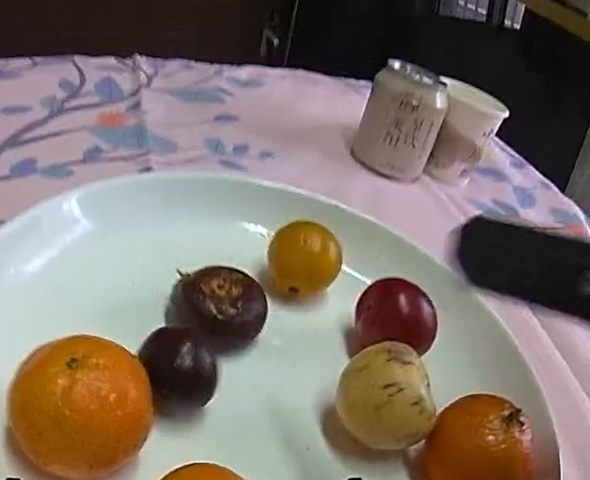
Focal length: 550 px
Which one is farther, camera-wise: the spot at pixel <126, 305> or the spot at pixel <548, 74>?
A. the spot at pixel <548, 74>
B. the spot at pixel <126, 305>
A.
In this picture, how far from the camera is the spot at pixel <284, 28>?
A. 26.5 inches
B. 45.2 inches
C. 77.4 inches
B.
Report the depth difference of the spot at pixel <490, 72> with respect to the spot at pixel <58, 273>.
A. 41.5 inches
B. 115.9 inches
C. 69.4 inches
A.
If you measured from the camera, would the spot at pixel <575, 477> or the spot at pixel <511, 109> be closer?
A. the spot at pixel <575, 477>
B. the spot at pixel <511, 109>
A.
